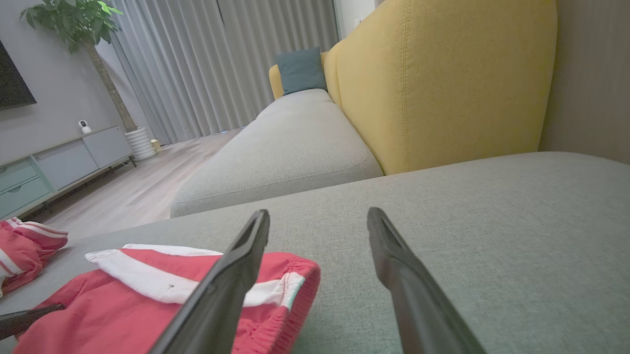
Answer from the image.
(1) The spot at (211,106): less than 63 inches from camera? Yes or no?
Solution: no
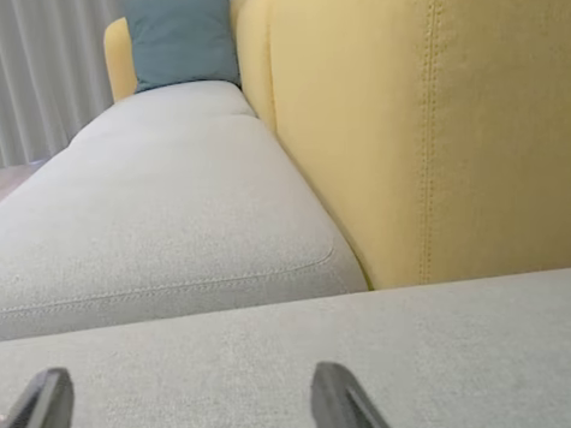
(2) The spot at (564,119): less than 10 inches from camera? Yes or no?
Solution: no
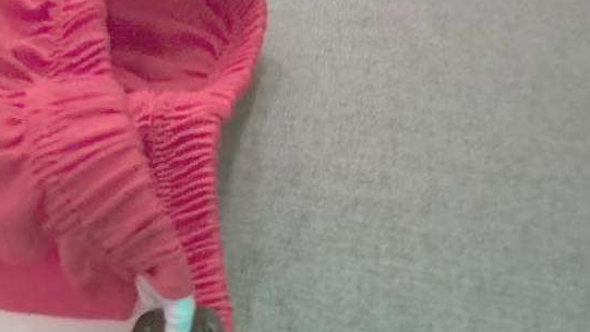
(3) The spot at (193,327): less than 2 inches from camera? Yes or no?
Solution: no
